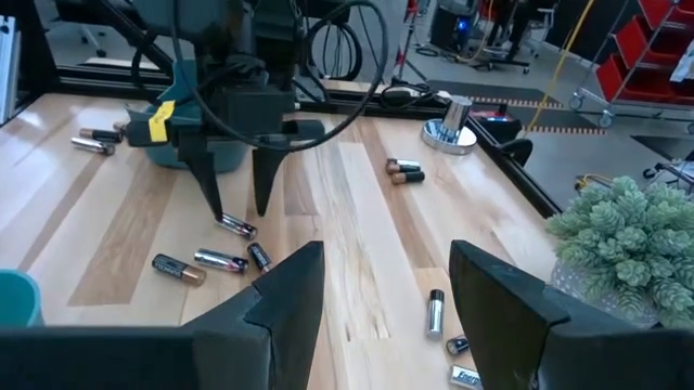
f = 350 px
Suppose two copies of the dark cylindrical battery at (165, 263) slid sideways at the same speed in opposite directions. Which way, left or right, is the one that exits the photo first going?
Left
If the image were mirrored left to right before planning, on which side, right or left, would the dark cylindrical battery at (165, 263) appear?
Right
